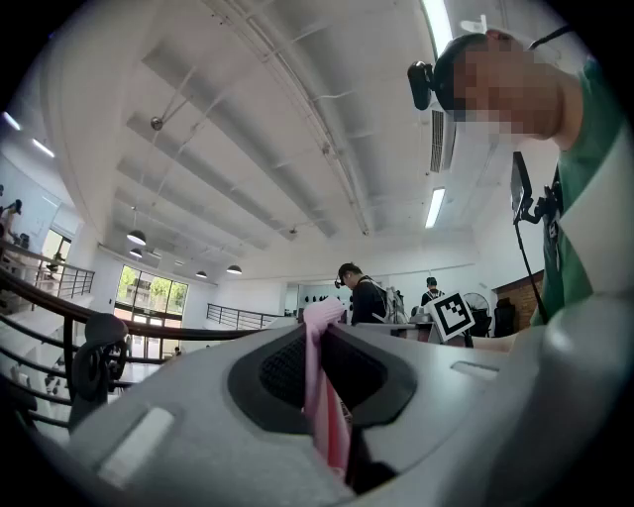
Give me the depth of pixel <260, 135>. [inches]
I'd estimate 82.7in.
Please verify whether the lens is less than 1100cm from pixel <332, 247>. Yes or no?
yes
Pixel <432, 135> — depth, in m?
It's about 1.253m away.
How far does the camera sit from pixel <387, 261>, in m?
Depth: 4.227m.
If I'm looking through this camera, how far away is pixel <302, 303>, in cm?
I'd estimate 667.0cm.
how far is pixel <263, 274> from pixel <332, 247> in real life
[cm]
They're about 316.7cm apart.
